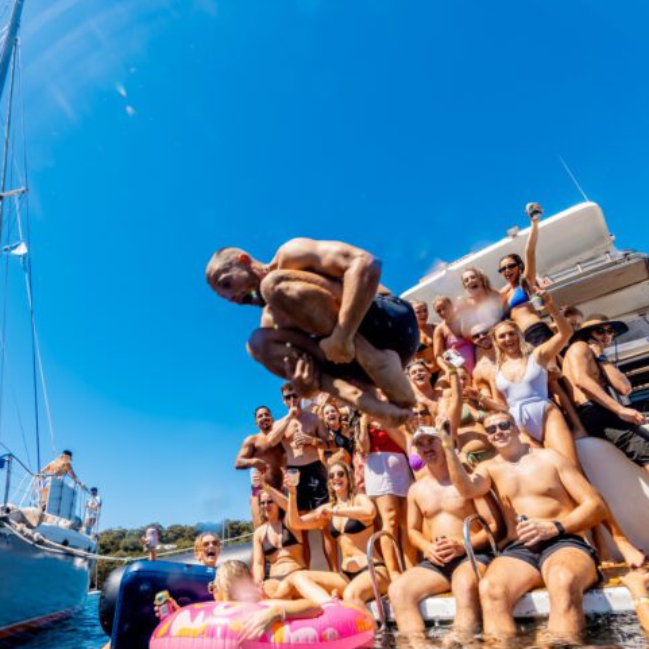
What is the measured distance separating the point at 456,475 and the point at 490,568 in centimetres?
87

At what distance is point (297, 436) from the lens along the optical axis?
6.62 meters

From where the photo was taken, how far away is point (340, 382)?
11.4 feet

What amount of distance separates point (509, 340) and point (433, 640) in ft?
11.0

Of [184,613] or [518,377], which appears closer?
[184,613]

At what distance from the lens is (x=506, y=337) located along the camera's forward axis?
18.3ft

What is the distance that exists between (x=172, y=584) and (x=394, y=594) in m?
3.09

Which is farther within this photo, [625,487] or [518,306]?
[518,306]

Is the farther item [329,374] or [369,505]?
[369,505]

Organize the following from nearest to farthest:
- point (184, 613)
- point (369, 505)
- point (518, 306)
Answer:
point (184, 613), point (369, 505), point (518, 306)

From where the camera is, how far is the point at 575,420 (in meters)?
5.44

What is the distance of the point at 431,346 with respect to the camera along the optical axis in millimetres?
8200

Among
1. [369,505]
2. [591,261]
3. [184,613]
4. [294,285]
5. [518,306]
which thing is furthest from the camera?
[591,261]

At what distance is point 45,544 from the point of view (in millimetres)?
9132

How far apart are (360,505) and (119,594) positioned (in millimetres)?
3277

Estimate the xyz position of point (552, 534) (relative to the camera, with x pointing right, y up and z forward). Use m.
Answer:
(1.98, -1.84, 3.93)

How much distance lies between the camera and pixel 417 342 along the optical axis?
369 cm

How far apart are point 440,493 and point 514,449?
878 mm

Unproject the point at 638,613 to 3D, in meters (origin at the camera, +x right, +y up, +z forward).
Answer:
(2.31, -2.13, 3.29)

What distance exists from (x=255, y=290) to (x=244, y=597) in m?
3.15

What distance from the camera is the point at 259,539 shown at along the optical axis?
602 centimetres

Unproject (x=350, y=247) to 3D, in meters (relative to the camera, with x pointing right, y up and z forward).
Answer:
(0.18, 0.53, 3.32)

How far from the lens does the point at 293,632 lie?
3936 mm
